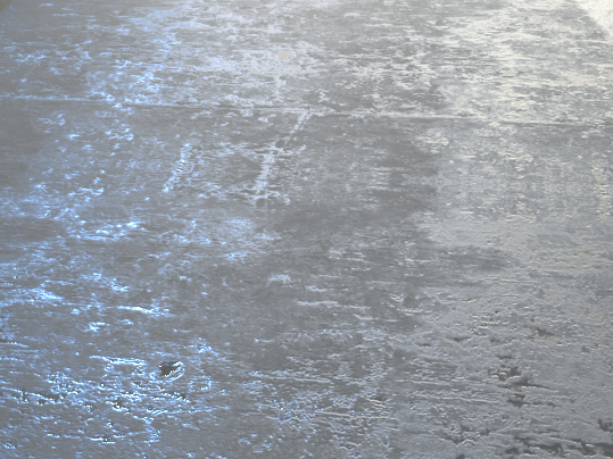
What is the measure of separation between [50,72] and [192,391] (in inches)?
66.2

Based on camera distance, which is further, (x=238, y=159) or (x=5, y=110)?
(x=5, y=110)

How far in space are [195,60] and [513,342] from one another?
1.71 m

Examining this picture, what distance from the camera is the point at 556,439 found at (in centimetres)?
206

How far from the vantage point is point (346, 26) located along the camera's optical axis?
3.69m

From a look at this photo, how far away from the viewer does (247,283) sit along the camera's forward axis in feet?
8.22

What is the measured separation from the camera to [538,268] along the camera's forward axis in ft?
8.25

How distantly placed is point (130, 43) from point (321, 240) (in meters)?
1.39

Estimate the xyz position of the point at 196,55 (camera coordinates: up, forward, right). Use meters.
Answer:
(0.61, 3.55, -0.39)

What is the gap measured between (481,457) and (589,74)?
5.67 feet

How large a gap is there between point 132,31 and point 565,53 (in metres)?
1.56

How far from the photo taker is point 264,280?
8.24 feet

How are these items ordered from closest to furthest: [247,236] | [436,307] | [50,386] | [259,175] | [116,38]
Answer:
[50,386], [436,307], [247,236], [259,175], [116,38]

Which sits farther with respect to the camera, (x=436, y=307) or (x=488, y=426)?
(x=436, y=307)

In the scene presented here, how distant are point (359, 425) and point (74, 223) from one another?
1064mm

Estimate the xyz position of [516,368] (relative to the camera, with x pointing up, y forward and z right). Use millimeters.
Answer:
(-308, 2232, 465)

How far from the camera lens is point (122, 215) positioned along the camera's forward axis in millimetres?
2761

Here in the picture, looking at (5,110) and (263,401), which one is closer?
(263,401)

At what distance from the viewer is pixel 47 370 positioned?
2.27 meters

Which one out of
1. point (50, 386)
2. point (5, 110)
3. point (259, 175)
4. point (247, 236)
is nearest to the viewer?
point (50, 386)

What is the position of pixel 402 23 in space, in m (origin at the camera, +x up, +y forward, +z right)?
(0.75, 3.70, 0.35)

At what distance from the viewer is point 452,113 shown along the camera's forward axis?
316 cm

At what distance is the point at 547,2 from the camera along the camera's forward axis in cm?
381
